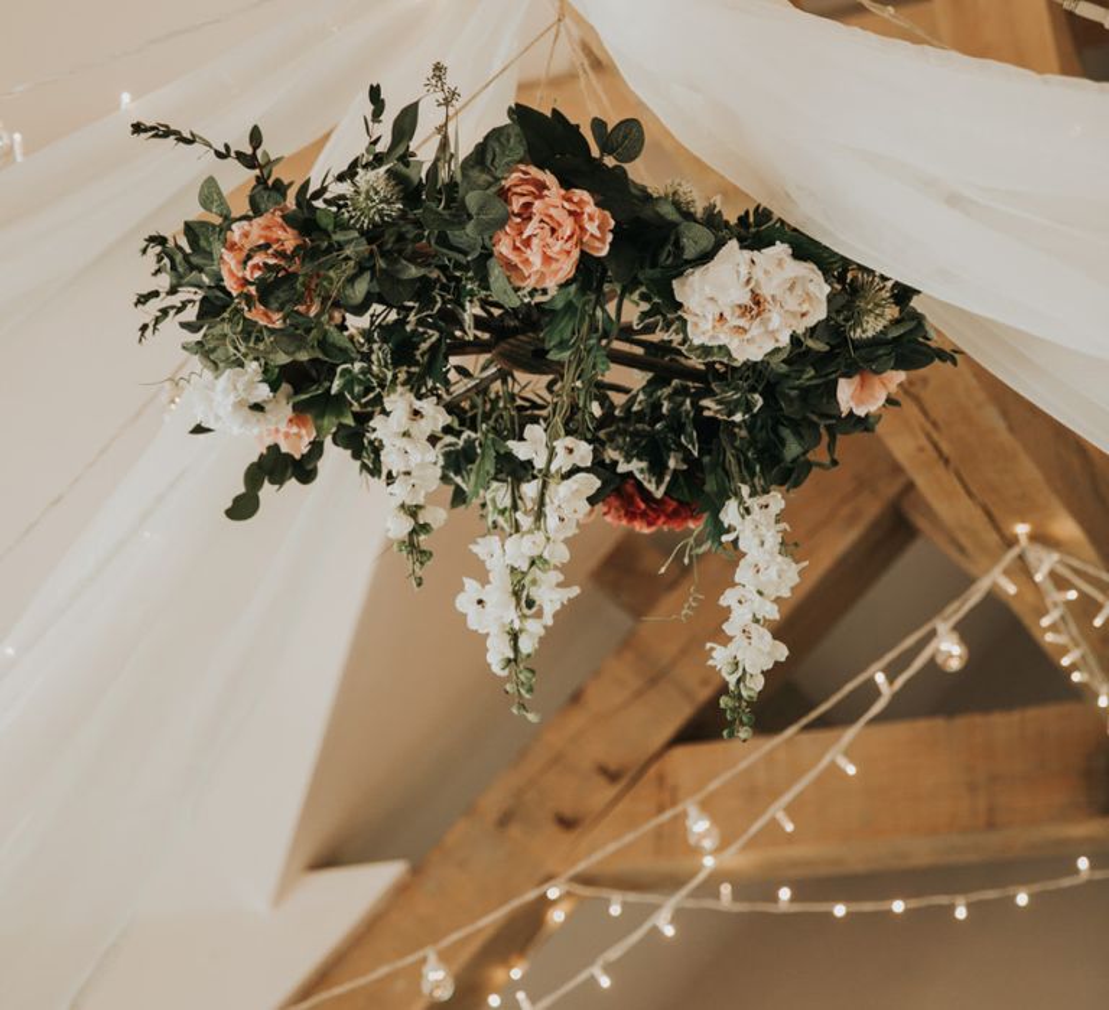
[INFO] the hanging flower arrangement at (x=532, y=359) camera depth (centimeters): 180.7
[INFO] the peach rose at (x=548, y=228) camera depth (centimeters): 160.2
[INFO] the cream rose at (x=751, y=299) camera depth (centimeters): 164.2
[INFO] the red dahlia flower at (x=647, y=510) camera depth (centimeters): 195.0
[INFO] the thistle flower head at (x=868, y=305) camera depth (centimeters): 170.7
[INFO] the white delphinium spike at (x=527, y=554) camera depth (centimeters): 176.2
